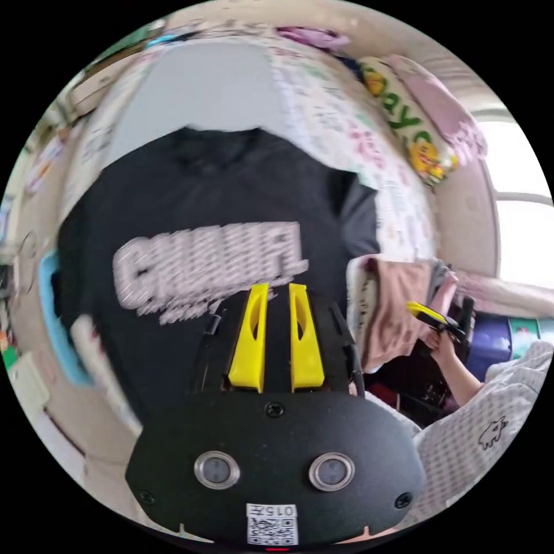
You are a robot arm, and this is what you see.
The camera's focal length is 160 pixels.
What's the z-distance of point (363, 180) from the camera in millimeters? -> approx. 518 mm
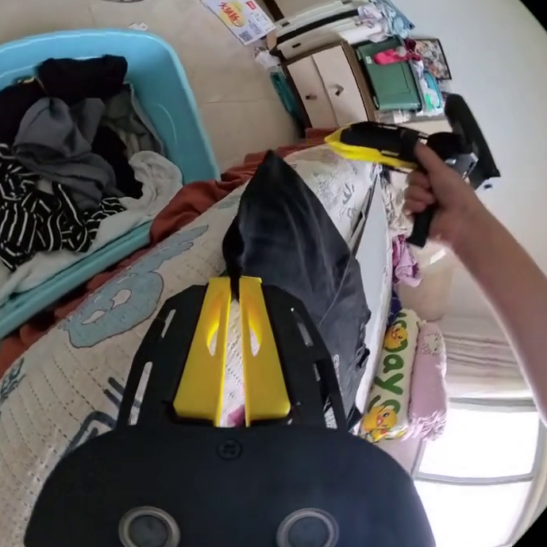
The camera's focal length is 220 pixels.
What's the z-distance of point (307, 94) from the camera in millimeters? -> approx. 1414 mm
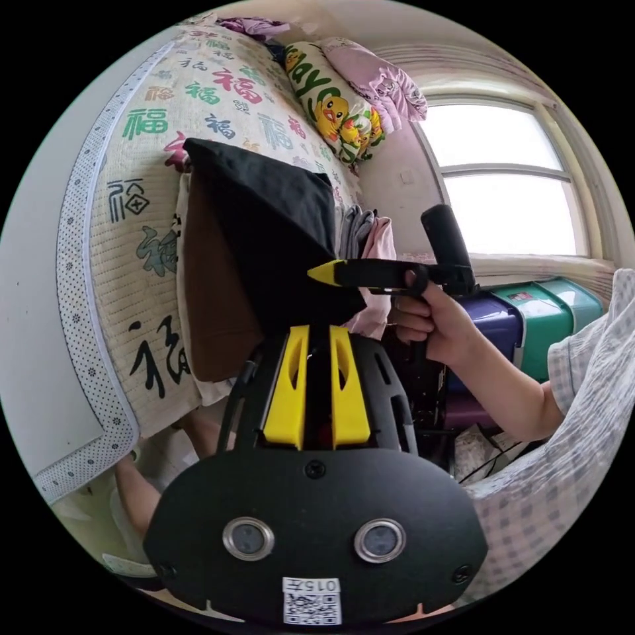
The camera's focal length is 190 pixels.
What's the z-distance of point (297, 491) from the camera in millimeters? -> approx. 40 mm
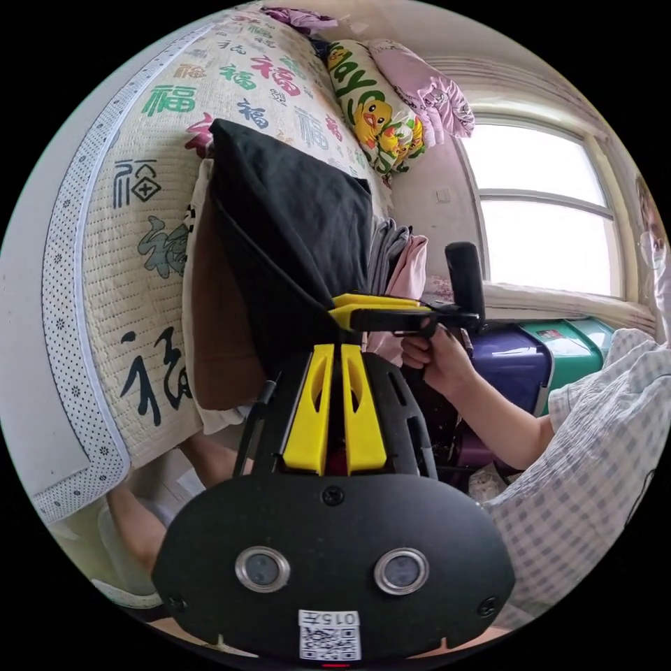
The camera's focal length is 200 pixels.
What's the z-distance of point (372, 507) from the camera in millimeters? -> approx. 43 mm
